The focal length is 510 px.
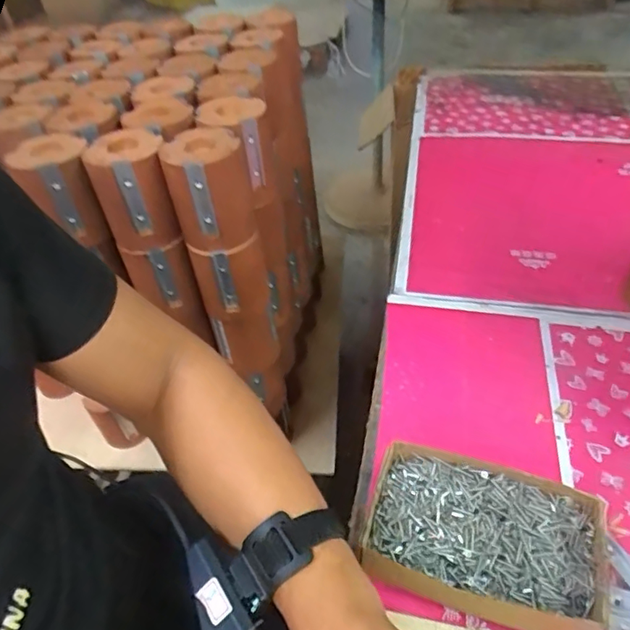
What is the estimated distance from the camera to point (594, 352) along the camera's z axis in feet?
1.86

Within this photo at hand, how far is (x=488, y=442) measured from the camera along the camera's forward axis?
499 mm

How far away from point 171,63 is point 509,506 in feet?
2.12

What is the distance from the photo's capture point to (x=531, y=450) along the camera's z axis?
49.1 cm

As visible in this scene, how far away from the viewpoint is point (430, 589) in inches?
14.82

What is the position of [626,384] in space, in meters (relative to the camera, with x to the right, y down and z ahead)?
(0.327, 0.073, 0.535)

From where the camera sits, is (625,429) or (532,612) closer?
(532,612)

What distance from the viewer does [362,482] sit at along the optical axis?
1.573ft

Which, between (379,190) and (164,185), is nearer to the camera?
(164,185)

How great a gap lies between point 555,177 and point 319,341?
1.635 feet

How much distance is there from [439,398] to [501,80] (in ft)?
2.59

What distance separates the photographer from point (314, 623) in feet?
0.96

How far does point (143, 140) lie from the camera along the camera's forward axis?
0.51m

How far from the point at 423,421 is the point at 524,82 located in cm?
82.0

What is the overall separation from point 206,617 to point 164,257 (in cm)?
35.4

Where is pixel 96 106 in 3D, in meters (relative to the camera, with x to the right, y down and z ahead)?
(-0.245, -0.234, 0.572)

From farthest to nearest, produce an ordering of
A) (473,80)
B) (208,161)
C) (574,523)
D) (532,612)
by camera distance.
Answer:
(473,80)
(208,161)
(574,523)
(532,612)

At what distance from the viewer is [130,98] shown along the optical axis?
1.960ft

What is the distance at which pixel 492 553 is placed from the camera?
393 mm

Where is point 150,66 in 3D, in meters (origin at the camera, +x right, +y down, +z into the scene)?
(-0.216, -0.328, 0.671)

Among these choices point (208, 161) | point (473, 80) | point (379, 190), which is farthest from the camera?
point (379, 190)

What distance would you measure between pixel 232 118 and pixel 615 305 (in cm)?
49.9

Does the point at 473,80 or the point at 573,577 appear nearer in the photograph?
the point at 573,577
